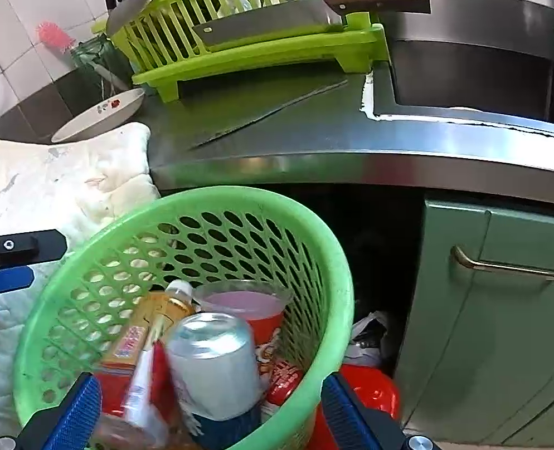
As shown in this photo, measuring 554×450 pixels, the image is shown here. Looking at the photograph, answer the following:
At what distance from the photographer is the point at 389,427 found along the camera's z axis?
78 millimetres

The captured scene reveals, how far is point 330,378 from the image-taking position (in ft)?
0.341

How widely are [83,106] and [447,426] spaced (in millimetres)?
1028

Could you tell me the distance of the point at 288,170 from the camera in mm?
297

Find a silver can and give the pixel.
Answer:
(215, 354)

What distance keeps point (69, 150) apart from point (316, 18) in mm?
381

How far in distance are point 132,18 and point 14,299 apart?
38.6 cm

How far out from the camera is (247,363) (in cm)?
22.3

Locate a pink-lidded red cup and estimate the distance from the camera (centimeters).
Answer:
(243, 298), 30.7 centimeters

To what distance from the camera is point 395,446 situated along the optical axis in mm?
71

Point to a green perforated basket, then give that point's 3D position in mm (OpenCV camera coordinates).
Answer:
(327,254), at (34, 19, 227)

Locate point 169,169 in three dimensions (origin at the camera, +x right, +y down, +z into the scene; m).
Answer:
(-0.105, -0.058, 0.329)

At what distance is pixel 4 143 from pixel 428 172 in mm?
662

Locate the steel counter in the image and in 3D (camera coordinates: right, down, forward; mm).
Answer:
(405, 142), at (108, -70, 266)

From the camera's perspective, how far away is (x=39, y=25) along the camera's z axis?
1.791 feet

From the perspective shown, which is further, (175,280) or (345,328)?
(175,280)

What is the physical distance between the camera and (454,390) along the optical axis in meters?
0.432

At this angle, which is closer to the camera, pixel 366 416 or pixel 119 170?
pixel 366 416

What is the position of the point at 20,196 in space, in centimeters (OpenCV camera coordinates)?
(-34.0, -5.4, 37.1)

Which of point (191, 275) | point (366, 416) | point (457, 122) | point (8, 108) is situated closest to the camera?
point (366, 416)

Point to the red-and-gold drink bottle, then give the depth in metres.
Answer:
[143,348], 0.244 metres

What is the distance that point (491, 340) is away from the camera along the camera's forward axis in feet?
1.143

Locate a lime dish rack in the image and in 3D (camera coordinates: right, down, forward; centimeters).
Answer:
(272, 57), at (0.4, -23.2, 43.3)
